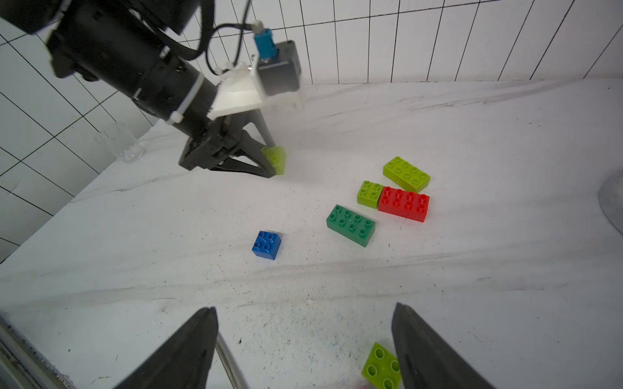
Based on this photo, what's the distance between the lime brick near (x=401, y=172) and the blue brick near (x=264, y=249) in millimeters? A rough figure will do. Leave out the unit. 240
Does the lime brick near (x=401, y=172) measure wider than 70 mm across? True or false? false
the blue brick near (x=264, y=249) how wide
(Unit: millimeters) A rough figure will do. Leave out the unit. 35
